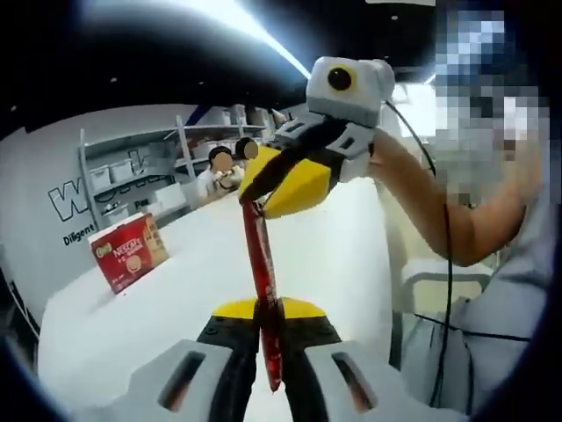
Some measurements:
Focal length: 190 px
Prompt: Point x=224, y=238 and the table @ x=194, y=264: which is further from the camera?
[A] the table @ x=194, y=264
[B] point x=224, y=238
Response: [B]

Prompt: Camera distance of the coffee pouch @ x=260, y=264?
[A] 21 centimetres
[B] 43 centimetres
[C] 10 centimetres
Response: [C]

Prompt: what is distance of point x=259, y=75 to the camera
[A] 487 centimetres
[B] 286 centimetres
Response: [B]

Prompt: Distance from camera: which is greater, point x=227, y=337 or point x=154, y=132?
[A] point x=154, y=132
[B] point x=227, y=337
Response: [A]

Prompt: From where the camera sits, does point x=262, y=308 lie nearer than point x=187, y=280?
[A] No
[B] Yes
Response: [B]

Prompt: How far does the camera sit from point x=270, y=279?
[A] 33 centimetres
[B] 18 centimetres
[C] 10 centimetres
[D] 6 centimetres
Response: [C]

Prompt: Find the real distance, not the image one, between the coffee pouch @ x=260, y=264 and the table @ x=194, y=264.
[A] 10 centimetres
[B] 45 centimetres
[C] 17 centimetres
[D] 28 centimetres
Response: [B]

